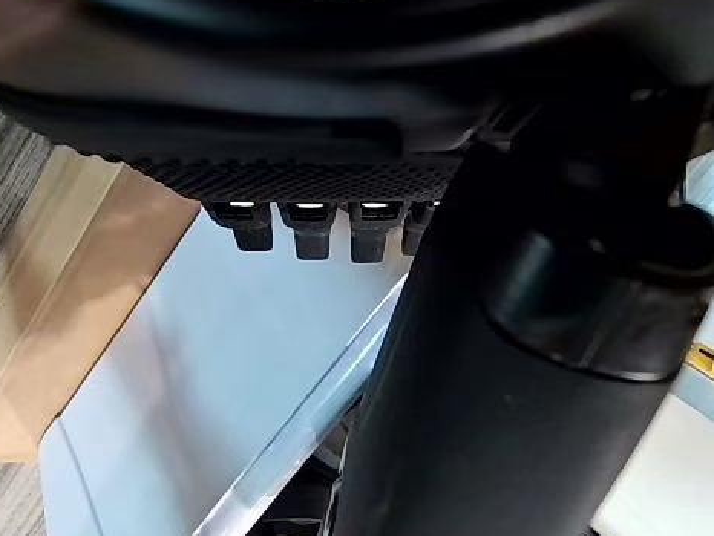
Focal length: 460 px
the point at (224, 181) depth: 0.08 m
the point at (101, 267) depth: 0.46 m
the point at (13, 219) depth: 0.54 m
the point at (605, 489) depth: 0.06 m
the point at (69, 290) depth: 0.45 m
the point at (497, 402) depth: 0.06 m
